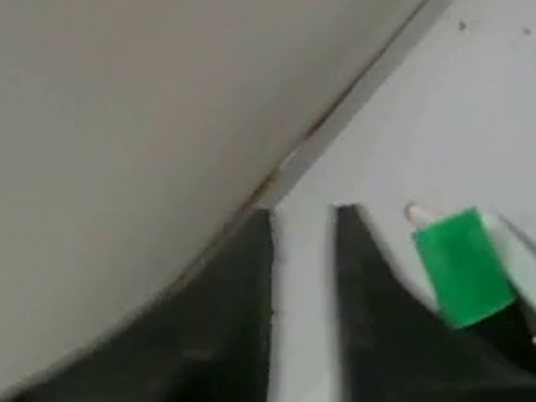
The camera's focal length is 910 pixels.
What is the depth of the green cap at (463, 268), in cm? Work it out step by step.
Physical size ≈ 3.5 cm
Edge pixels: (443, 219), (484, 319)
Size in pixels = √((484 - 443)² + (319 - 219)²) = 108 px
Distance = focal length · physical size / size in pixels = 910 · 3.5 / 108 = 29.5 cm
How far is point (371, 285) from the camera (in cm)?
10.5
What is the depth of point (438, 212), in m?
0.48
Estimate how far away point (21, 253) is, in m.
0.54
